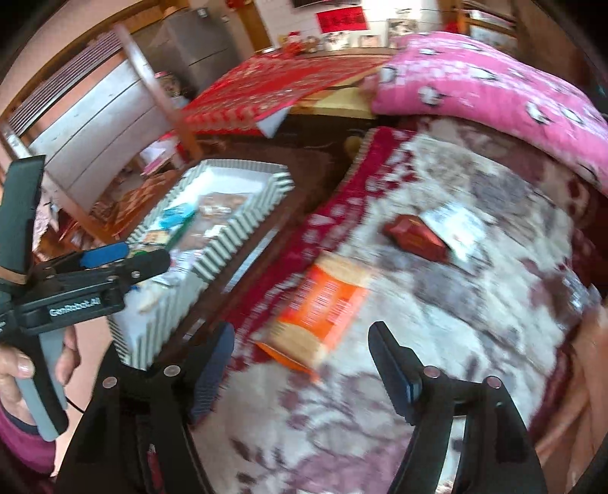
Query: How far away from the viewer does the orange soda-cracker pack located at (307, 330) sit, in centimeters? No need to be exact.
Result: 20 centimeters
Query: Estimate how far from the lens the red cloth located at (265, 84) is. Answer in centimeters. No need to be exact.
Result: 79 centimeters
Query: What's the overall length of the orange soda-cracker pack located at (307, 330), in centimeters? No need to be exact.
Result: 11 centimeters
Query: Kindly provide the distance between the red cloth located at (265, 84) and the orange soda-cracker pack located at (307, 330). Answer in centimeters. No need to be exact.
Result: 103 centimeters
